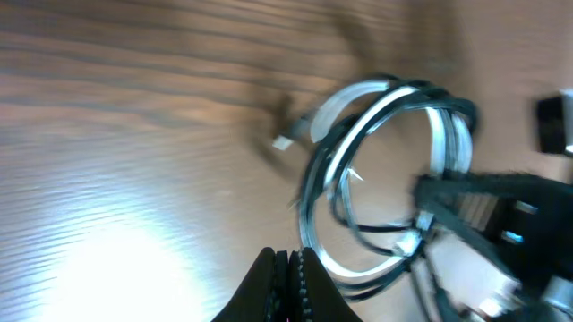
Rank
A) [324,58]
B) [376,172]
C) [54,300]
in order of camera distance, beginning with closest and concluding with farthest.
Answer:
1. [54,300]
2. [324,58]
3. [376,172]

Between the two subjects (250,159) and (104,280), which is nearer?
(104,280)

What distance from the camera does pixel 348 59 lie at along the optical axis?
0.894 ft

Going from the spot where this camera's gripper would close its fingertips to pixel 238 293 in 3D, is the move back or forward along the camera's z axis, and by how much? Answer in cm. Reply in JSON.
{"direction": "back", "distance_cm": 3.1}

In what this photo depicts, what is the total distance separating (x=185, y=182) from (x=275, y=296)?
0.484ft

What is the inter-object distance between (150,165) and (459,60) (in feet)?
1.31

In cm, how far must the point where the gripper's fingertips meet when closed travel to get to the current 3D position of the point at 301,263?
1.6

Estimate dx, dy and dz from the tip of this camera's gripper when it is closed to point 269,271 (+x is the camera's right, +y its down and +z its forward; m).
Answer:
(-0.004, -0.005, -0.020)

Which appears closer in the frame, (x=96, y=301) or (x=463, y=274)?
(x=96, y=301)

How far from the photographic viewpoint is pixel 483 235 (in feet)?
0.62

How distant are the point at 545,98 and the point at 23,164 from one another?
32.7 centimetres

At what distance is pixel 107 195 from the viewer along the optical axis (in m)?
0.18

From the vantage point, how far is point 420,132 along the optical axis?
36.1cm

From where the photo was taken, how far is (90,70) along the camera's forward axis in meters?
0.16

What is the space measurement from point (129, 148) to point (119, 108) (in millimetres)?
25

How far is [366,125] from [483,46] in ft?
1.21

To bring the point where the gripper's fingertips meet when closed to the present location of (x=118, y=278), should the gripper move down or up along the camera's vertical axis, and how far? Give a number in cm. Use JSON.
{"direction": "down", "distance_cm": 4.4}

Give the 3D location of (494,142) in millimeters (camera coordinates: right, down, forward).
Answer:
(354, -32, 496)

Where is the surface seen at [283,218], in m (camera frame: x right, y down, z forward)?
(-0.005, 0.051, 0.260)

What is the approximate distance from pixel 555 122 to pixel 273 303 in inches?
9.08

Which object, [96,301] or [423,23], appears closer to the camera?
[96,301]

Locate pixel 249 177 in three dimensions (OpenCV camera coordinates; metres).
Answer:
(-0.031, 0.013, 0.233)

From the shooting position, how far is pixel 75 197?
0.17 metres

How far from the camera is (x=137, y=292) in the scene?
0.651ft

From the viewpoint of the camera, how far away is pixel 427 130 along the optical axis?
0.37 m

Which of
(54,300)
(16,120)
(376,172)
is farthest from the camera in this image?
(376,172)

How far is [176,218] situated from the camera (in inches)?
8.10
